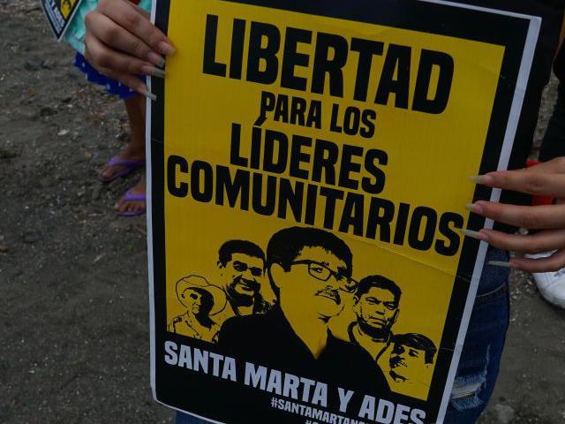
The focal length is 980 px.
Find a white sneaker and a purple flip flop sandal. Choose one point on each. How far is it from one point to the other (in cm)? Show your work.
White sneaker: at (560, 287), depth ≈ 149.4 cm
Purple flip flop sandal: at (125, 167), depth ≈ 176.8 cm
Difference across the image ≈ 73.9 cm
Depth difference = 176.8 − 149.4 = 27.4 cm
Total distance = √(difference across the image² + depth difference²) = √(73.9² + 27.4²) = 78.8 cm
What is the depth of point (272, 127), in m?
0.807
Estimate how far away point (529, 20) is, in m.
0.752
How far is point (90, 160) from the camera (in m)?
1.823
